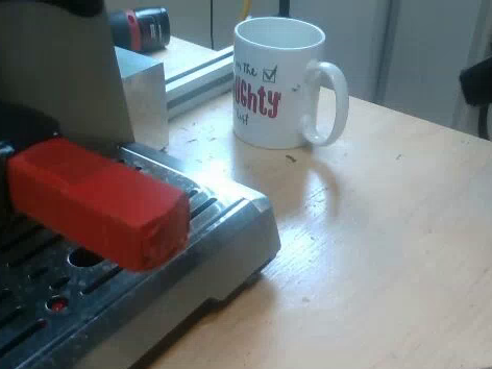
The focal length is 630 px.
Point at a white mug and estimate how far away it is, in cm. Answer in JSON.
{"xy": [279, 70], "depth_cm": 53.6}
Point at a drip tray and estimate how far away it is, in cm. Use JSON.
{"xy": [43, 312], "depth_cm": 31.9}
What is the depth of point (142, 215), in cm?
15.6
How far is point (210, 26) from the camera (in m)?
1.308
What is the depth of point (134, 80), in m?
0.500
